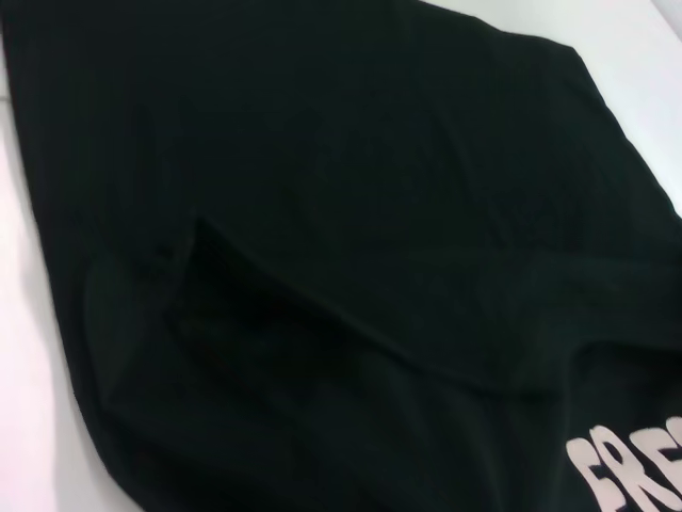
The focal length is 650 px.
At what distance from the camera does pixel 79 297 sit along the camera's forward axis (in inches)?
9.37

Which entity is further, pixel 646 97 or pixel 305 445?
pixel 646 97

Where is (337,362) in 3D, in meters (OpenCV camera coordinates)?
(0.001, 0.044, 0.280)

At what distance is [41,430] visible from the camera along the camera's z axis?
210 mm

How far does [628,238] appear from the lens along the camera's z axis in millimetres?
483

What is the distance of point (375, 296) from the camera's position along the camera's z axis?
315mm

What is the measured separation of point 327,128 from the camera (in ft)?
1.234

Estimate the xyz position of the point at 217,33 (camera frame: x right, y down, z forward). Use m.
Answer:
(-0.065, -0.128, 0.369)

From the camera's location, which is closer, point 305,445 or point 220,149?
point 305,445

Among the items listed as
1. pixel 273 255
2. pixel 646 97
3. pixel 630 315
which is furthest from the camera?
pixel 646 97

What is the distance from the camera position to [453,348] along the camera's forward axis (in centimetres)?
32.0

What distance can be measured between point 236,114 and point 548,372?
0.697 ft

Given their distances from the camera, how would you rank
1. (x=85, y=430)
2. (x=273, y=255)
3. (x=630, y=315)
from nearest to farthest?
(x=85, y=430), (x=273, y=255), (x=630, y=315)

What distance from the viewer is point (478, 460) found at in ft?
0.941

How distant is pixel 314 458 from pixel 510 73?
1.302ft

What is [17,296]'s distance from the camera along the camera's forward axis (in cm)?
23.1

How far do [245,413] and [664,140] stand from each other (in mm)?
588

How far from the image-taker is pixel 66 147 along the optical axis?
27.2 centimetres

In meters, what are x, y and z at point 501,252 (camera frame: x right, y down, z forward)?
(0.101, -0.005, 0.393)

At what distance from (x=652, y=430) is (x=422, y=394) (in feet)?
0.543

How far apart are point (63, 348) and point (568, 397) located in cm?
25.0

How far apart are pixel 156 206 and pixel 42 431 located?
0.105 m
